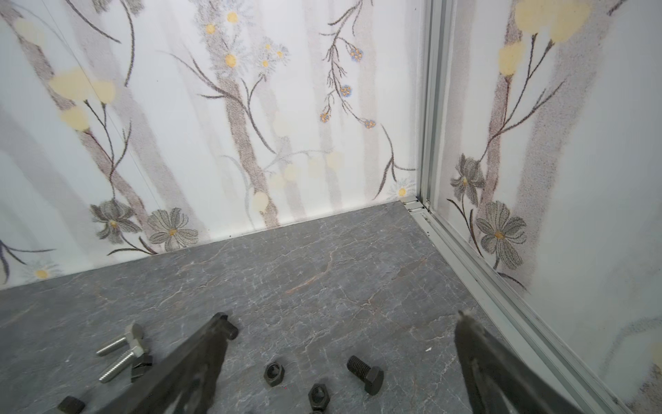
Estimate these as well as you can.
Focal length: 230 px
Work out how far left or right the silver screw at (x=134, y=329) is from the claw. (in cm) 29.7 centimetres to the left or so.
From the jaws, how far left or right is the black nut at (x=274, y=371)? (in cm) From here, 7.8 centimetres to the left.
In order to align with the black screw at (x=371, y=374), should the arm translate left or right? From what I can see, right.
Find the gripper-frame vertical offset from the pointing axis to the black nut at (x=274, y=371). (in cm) It's 21.9 centimetres down.
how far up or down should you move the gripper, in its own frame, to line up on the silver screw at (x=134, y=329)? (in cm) Move the gripper 22.6 centimetres down.
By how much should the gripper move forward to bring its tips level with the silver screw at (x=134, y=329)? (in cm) 16.6 centimetres more.
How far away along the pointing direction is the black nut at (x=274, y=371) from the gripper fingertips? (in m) That'd be 0.106 metres.
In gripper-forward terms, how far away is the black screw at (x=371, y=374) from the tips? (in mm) Looks like 84 millimetres.
